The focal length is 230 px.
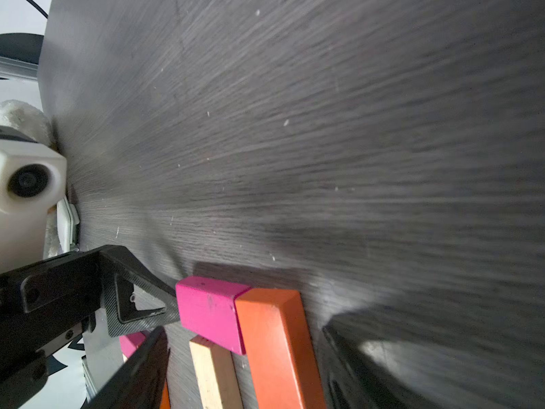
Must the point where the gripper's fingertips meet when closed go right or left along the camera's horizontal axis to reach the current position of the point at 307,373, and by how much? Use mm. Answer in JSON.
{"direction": "right", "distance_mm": 24}

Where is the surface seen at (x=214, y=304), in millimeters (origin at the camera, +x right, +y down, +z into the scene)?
(-31, 49, 118)

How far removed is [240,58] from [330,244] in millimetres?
87

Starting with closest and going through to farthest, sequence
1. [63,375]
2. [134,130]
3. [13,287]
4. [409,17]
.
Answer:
[409,17] < [13,287] < [134,130] < [63,375]

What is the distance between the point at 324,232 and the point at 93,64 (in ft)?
0.99

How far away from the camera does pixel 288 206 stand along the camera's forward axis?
0.330 ft

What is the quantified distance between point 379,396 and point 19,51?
0.81m

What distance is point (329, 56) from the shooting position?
82 millimetres

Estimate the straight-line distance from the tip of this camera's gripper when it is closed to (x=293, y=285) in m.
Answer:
0.03

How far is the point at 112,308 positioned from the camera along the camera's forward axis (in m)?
0.16

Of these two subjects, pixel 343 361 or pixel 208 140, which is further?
pixel 208 140

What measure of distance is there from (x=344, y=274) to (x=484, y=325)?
37 millimetres

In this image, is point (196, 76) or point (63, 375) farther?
point (63, 375)

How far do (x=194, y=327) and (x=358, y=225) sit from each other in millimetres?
112

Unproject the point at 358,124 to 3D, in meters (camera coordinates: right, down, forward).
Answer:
(0.028, -0.025, 0.079)

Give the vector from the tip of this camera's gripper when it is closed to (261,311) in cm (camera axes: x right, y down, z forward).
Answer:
(0.5, -0.8, 0.4)

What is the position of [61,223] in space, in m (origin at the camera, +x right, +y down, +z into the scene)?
(-0.391, 0.032, 0.383)

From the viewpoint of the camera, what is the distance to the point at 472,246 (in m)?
0.07

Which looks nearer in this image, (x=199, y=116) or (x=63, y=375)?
(x=199, y=116)

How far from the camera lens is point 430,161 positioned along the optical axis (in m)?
0.07

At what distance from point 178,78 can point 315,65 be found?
0.307 feet

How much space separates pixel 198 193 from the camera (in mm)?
140

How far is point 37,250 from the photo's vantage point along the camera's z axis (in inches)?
5.23

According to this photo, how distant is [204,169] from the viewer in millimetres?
132

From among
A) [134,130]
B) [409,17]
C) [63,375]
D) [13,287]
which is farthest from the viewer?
[63,375]

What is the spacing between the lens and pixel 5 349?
0.11 meters

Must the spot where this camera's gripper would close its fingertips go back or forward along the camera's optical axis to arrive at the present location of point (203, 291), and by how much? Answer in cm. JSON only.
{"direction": "forward", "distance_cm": 3.0}
